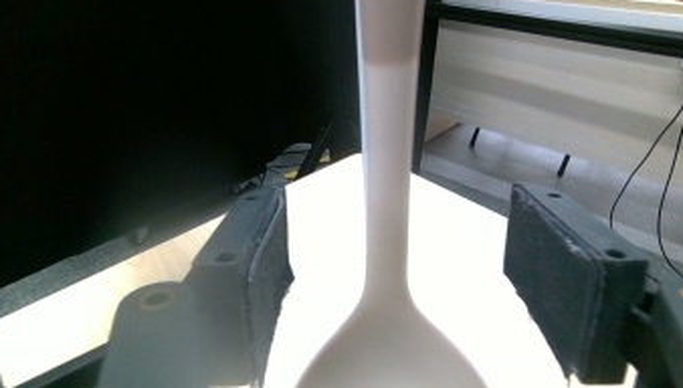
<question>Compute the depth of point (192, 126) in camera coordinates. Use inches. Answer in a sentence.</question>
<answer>Point (192, 126) lies at roughly 47.2 in from the camera.</answer>
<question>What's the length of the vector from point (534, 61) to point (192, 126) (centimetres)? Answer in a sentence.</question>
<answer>From point (534, 61) to point (192, 126) it is 113.6 cm.</answer>
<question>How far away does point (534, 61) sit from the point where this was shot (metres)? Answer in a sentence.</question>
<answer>In camera coordinates, point (534, 61) has a depth of 1.481 m.</answer>
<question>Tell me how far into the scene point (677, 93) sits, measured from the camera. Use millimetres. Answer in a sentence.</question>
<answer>The depth of point (677, 93) is 1189 mm.</answer>
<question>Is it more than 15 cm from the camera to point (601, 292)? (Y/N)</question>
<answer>N.</answer>
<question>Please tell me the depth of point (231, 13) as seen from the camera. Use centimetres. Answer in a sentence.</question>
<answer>In this image, the depth of point (231, 13) is roughly 114.3 cm.</answer>
